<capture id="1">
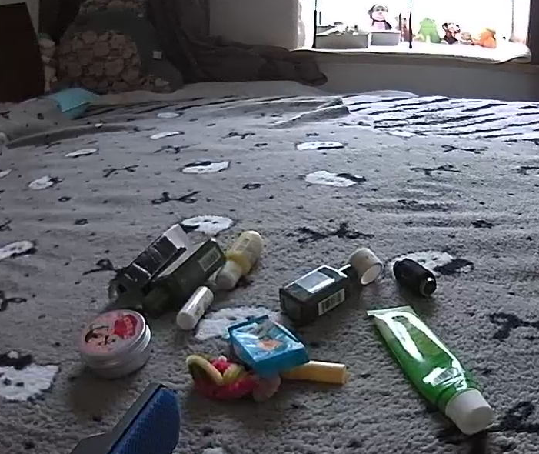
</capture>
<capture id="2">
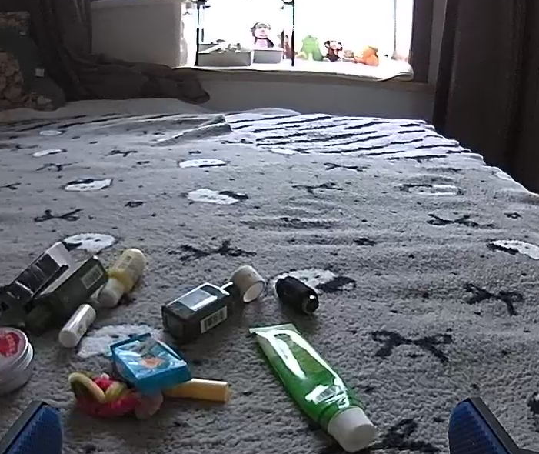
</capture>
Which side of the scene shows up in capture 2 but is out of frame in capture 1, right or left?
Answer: right
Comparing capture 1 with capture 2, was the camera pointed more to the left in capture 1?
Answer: yes
